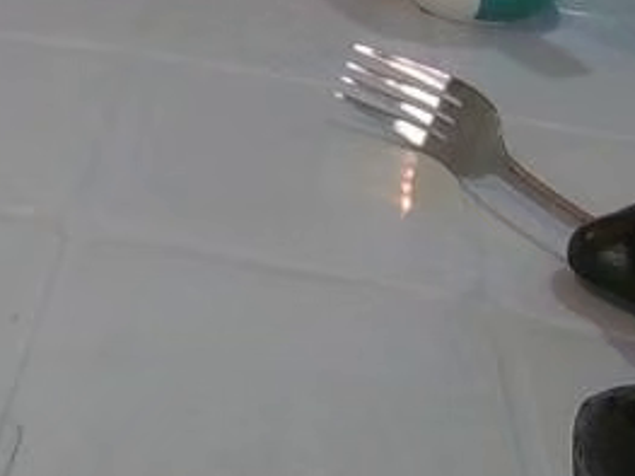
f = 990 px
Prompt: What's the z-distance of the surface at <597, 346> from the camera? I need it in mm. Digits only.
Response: 242

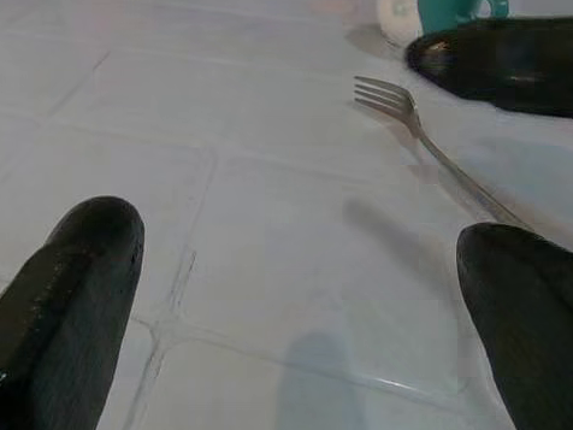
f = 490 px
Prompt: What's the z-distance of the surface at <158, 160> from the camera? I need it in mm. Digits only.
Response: 251

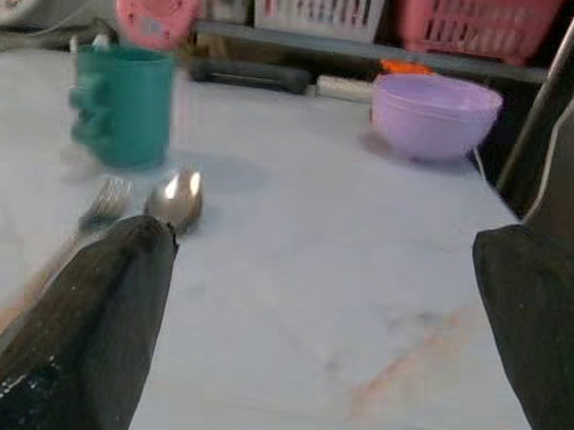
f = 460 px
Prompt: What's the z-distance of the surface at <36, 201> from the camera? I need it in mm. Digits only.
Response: 328

